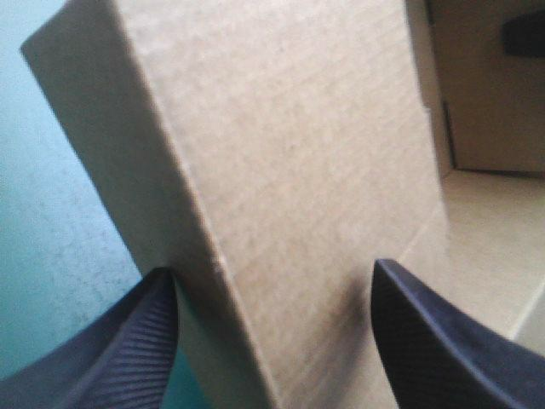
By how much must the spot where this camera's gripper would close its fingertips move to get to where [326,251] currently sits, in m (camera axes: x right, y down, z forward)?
(0.015, -0.012, 0.001)

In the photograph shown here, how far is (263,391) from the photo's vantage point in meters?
0.108

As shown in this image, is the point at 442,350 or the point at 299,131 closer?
the point at 442,350

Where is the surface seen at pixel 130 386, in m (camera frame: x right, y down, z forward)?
(-0.027, 0.040, 0.085)

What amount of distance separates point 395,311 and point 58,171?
1.239ft

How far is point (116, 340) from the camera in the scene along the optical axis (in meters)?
0.080

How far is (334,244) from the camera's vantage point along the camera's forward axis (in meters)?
0.123

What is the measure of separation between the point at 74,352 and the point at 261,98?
66mm

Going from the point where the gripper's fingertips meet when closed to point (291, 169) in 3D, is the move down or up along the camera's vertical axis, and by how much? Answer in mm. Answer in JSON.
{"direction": "up", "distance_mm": 35}

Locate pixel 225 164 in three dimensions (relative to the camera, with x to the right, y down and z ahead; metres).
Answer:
(-0.010, -0.004, 0.095)

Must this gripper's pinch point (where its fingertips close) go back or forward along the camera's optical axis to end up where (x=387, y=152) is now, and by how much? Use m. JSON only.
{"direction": "forward", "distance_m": 0.026}

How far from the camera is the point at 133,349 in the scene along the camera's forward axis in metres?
0.086

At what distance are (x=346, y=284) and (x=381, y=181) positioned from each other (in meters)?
0.038

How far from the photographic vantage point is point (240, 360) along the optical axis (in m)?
0.113

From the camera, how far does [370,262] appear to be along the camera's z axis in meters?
0.137

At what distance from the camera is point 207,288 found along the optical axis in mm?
105

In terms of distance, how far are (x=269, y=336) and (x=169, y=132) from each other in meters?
0.056

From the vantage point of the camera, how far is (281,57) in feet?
0.353

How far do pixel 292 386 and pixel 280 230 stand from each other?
1.64 inches

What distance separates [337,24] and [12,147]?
0.376m

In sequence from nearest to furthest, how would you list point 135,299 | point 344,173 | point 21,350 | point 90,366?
point 90,366 < point 135,299 < point 344,173 < point 21,350

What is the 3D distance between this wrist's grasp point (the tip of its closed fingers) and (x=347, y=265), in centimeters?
2.5

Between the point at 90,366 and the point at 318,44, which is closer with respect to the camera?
the point at 90,366

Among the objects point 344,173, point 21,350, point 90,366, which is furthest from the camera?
point 21,350

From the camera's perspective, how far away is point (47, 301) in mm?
343

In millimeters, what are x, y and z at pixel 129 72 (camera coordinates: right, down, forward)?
(-27, -22, 82)

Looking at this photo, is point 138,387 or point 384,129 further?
point 384,129
